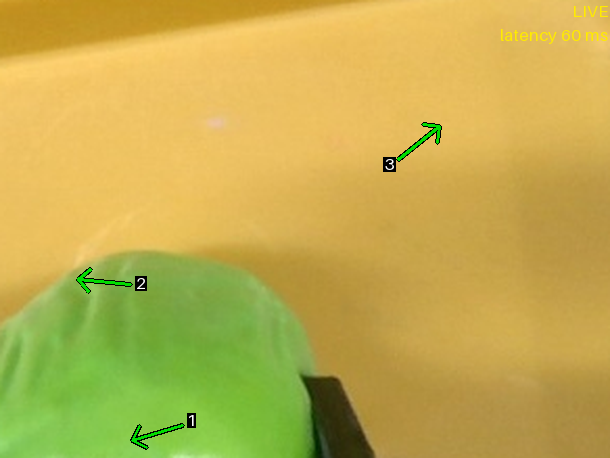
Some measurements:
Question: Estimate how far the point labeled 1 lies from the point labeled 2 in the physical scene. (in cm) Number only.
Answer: 4.0

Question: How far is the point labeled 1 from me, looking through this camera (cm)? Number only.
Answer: 12.6

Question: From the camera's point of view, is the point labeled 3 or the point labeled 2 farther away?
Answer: point labeled 3

